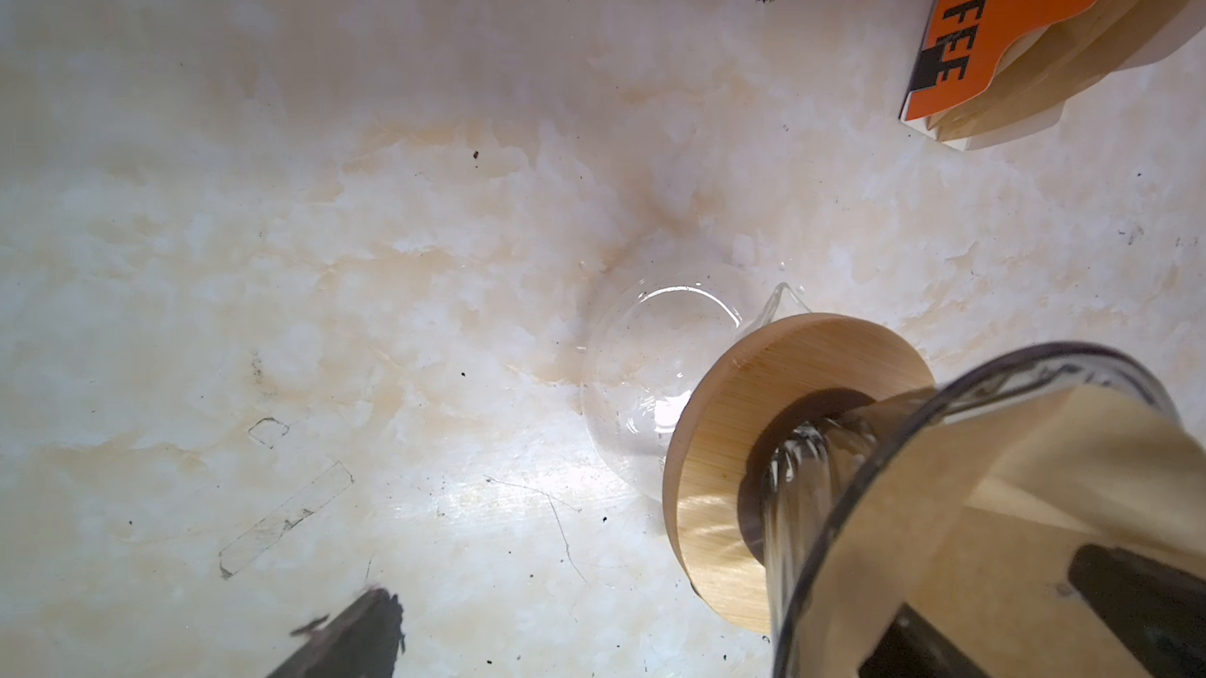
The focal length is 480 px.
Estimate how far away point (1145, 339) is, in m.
0.38
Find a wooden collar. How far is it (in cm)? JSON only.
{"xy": [784, 391], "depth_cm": 14.2}
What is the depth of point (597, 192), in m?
0.23
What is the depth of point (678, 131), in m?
0.24
